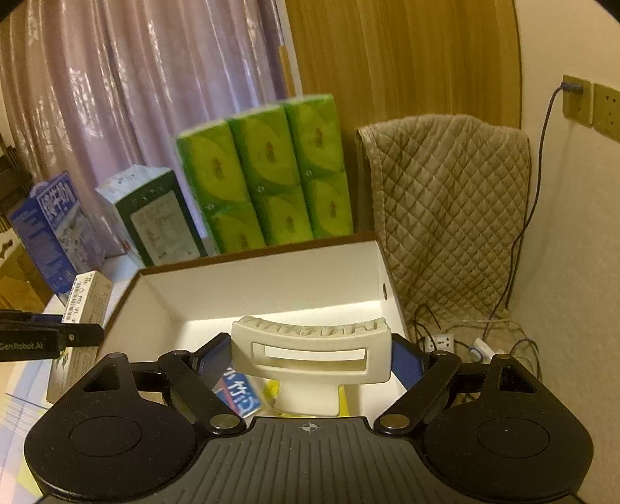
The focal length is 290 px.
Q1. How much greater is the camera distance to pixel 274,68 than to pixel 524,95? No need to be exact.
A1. 60 cm.

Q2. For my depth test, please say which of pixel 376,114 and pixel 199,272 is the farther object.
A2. Pixel 376,114.

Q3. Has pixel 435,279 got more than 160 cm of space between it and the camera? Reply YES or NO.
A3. NO.

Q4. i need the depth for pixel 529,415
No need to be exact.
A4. 5 cm.

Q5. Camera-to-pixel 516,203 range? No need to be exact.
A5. 53 cm.

